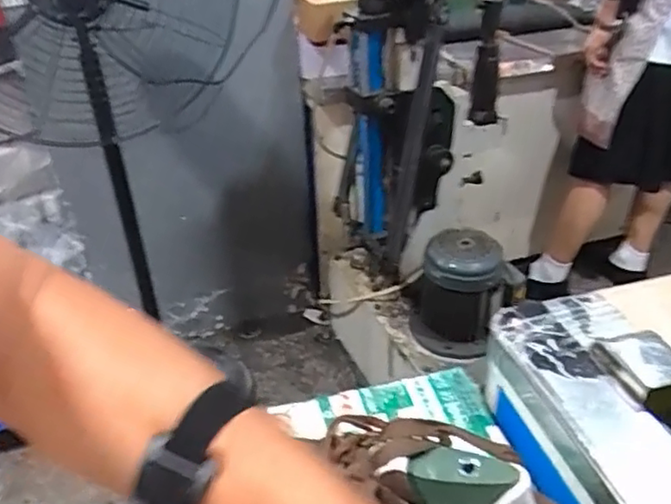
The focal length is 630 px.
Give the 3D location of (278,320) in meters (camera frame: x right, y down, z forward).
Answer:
(-0.168, 0.201, 1.849)

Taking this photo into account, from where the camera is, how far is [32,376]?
311 millimetres

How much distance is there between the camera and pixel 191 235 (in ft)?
5.544

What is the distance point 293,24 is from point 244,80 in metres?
0.207

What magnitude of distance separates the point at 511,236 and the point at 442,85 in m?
0.699

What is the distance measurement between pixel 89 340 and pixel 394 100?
3.261 ft

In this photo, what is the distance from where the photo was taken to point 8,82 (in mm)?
1593

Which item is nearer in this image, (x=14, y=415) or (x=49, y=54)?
(x=14, y=415)

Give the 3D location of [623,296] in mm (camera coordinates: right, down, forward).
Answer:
(307, 47, 674)

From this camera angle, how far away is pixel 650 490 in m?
0.483

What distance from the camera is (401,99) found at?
121.8 centimetres

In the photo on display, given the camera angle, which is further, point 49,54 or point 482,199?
point 482,199

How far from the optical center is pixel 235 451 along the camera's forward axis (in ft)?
0.950

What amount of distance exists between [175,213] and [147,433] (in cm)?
140.2

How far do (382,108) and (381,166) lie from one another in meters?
0.178

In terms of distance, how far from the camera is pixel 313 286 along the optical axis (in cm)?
183.9

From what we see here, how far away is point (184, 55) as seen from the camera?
127.4 centimetres

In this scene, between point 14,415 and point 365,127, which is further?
point 365,127

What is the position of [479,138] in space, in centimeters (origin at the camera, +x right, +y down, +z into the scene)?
(30.7, -24.1, 134.3)

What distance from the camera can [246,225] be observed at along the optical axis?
180.8 cm

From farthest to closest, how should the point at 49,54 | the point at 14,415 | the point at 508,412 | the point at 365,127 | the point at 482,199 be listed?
the point at 482,199 > the point at 365,127 > the point at 49,54 > the point at 508,412 > the point at 14,415

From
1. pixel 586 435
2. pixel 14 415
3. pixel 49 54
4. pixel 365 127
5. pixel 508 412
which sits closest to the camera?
pixel 14 415

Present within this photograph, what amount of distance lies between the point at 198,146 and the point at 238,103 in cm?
15.3
